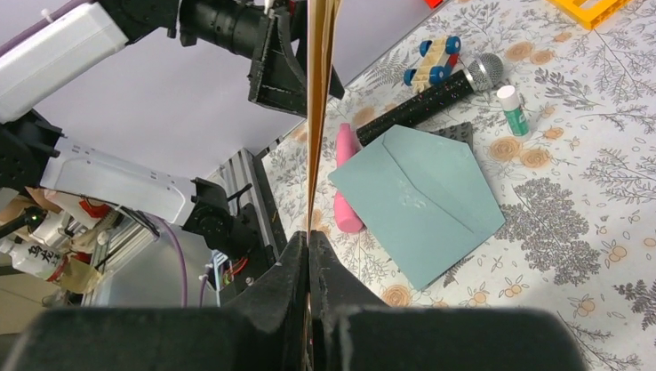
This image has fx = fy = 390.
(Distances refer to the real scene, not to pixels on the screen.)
distance the spot at (124,229) and the spot at (30,307) It's about 2.321 m.
Find the depth of the spot at (124,229). It's roughly 1.058 m from the lens.
Does the spot at (30,307) appear closer to the camera than the spot at (396,64) in this picture? Reply YES or NO. NO
The spot at (619,339) is how far from the camera? Maybe 0.329 m.
Where along the depth axis is the spot at (611,229), counting from the camera? The spot at (611,229) sits about 0.379 m away.
I want to know how far the spot at (84,53) is from the camera. 0.408 m from the camera.
